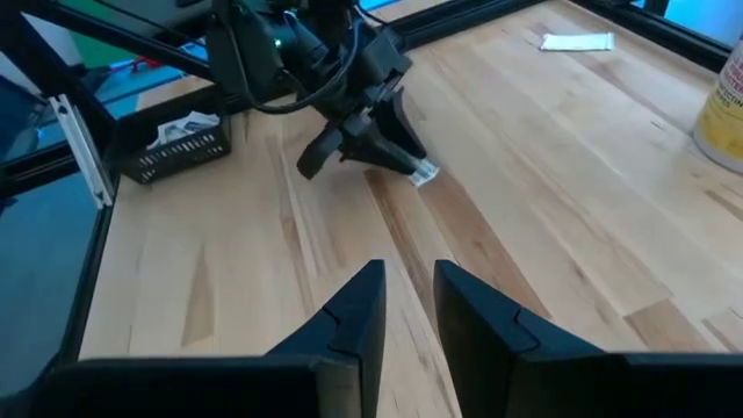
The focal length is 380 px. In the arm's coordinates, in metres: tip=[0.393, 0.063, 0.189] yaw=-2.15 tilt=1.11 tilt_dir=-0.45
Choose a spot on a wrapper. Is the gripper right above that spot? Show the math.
Wrapper: at (423, 174)
Going straight down, the gripper lands: below the picture
Gap right in the picture ≈ -0.013 m
Gap up in the picture ≈ 0.246 m
Picture right, in the arm's axes = (cos(yaw), sin(yaw)) = (cos(-2.15), sin(-2.15)) = (-0.547, -0.837)
Picture up, in the arm's axes = (-sin(yaw), cos(yaw)) = (0.837, -0.547)
Move = gap right × picture right + gap up × picture up = -0.013 × (-0.547, -0.837) + 0.246 × (0.837, -0.547) = (0.213, -0.124) m
New position = tip + move = (0.393, 0.063) + (0.213, -0.124) = (0.606, -0.061) m
Length of the move = √(0.213² + (-0.124)²) = 0.246 m
Lined up (within 0.02 m)? 0.246 ≥ 0.02, so no
